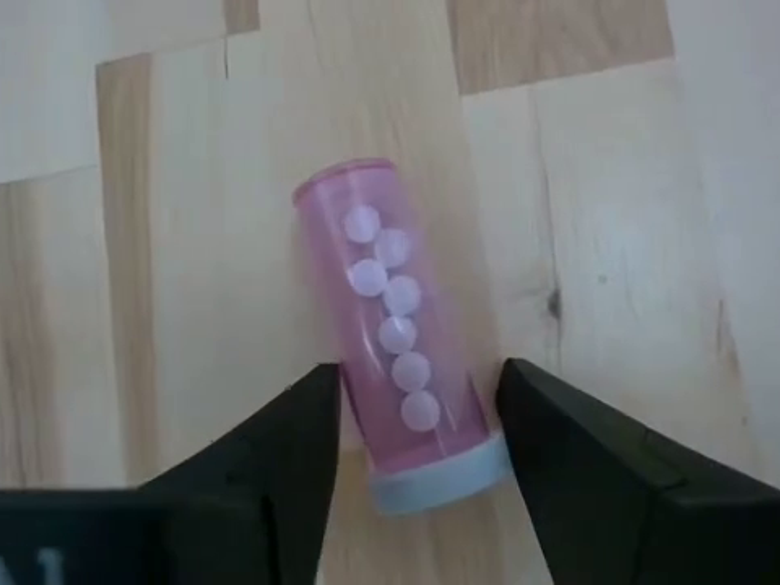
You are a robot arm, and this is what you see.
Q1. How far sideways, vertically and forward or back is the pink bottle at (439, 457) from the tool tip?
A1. It's 0.1 cm to the right, 0.7 cm down and 1.5 cm back.

